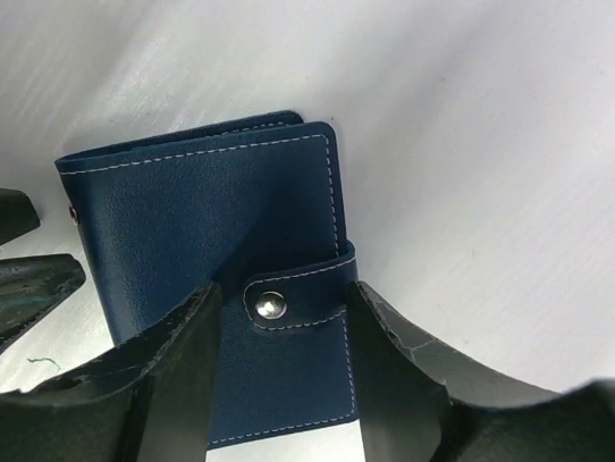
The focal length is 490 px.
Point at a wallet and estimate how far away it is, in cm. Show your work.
Position in the image: (208, 204)
Edges: (103, 307), (354, 259)
Span in pixels = √((354 − 103)² + (307 − 259)²) = 256 px
True span ≈ 8.2 cm
Depth = focal length × true span / span in pixels = 490 × 8.2 / 256 = 15.7 cm
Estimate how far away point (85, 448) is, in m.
0.053
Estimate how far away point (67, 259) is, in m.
0.144
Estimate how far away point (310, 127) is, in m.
0.146
